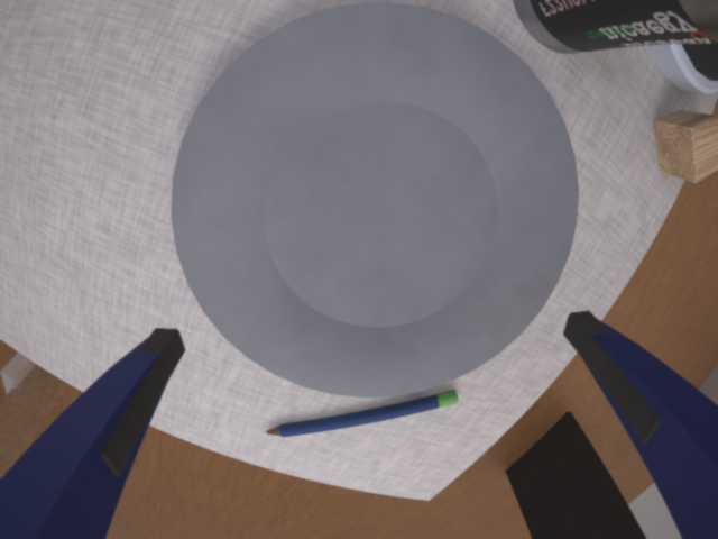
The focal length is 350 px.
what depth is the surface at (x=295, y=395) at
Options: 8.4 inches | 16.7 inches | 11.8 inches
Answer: 8.4 inches
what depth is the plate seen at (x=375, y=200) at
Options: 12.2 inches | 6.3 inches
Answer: 6.3 inches
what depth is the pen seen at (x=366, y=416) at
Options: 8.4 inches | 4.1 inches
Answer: 8.4 inches
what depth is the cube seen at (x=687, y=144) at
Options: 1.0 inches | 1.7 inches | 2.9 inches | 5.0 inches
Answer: 5.0 inches
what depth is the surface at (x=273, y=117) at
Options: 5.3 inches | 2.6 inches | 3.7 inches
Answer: 5.3 inches
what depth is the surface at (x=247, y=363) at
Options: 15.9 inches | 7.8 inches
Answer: 7.8 inches
